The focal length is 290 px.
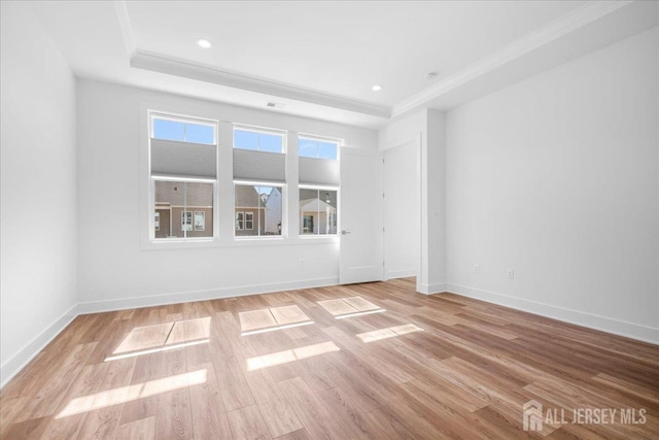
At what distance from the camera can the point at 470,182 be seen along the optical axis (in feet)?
15.0

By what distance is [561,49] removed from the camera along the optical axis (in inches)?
123

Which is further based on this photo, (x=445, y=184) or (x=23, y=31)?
(x=445, y=184)

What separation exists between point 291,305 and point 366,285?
173 cm

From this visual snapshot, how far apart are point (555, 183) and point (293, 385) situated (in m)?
3.65

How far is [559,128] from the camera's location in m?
3.46

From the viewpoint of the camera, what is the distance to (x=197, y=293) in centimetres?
434

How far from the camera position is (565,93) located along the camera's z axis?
339cm

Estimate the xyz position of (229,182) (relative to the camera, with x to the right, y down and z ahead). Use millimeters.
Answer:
(-1569, -579, 4594)

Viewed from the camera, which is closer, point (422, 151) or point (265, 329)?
point (265, 329)

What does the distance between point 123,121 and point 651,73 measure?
595cm

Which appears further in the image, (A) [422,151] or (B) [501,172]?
(A) [422,151]

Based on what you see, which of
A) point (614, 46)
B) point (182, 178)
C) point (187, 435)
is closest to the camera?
point (187, 435)

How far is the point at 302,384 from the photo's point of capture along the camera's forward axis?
2.13m

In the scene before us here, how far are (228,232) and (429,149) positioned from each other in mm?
3491

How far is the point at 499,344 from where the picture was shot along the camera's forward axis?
279 cm

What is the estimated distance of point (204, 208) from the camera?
4555mm

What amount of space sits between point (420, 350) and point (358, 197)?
3.37 meters

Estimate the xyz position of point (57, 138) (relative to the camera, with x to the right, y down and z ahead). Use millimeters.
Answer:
(-2897, -865, 3127)

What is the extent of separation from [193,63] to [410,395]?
423 centimetres

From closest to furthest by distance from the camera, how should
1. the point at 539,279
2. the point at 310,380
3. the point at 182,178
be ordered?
1. the point at 310,380
2. the point at 539,279
3. the point at 182,178

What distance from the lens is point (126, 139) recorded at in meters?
3.98

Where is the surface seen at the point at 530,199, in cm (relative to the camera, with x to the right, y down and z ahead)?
(257, -26, 376)
